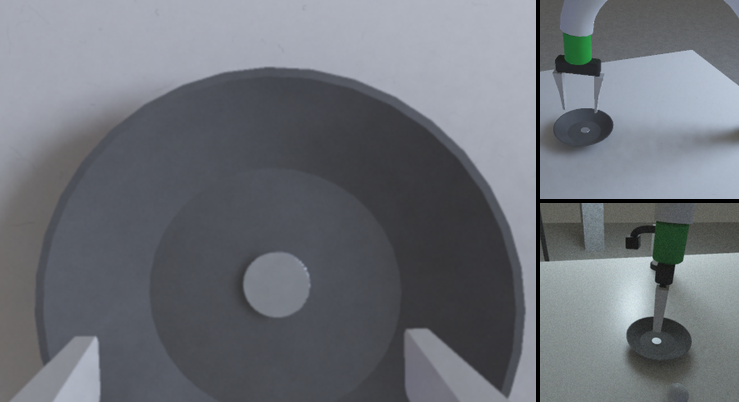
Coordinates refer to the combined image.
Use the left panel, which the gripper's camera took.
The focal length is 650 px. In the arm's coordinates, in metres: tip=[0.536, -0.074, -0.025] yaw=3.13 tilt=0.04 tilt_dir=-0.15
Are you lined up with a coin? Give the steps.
Coin: pixel (276, 284)
Where the gripper would land: (255, 283)
Gap right in the picture ≈ 0.007 m
Gap up in the picture ≈ -0.001 m
Picture right, in the arm's axes = (cos(yaw), sin(yaw)) = (cos(3.13), sin(3.13)) = (-1.000, 0.012)
Picture up, in the arm's axes = (-sin(yaw), cos(yaw)) = (-0.012, -1.000)
Move = gap right * picture right + gap up * picture up = 0.007 * (-1.000, 0.012) + (-0.001) * (-0.012, -1.000) = (-0.007, 0.001) m
New position = tip + move = (0.536, -0.074) + (-0.007, 0.001) = (0.529, -0.073) m
Length of the move = sqrt((-0.007)^2 + 0.001^2) = 0.007 m
Lined up (within 0.02 m)? 0.007 < 0.02, so yes
